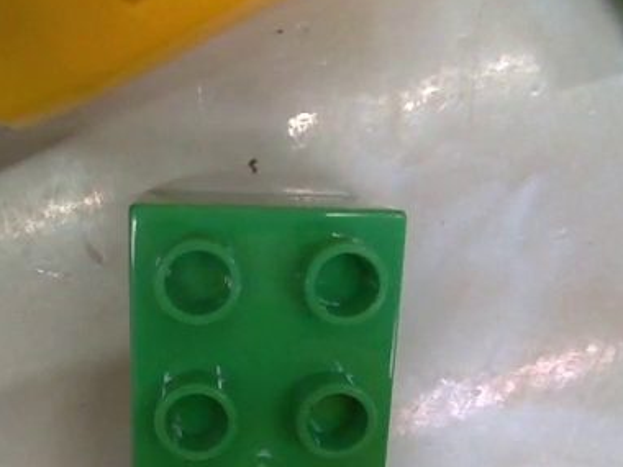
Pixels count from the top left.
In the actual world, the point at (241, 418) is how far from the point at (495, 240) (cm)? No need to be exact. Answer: Straight line: 5 cm.
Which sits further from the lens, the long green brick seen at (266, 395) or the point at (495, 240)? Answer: It's the point at (495, 240).
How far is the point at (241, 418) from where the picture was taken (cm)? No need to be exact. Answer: About 8 cm.
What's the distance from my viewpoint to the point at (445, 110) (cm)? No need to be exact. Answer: 10 cm.
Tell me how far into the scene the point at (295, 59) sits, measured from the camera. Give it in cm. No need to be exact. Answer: The point at (295, 59) sits about 9 cm away.
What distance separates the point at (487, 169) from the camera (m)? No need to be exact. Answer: About 0.10 m.
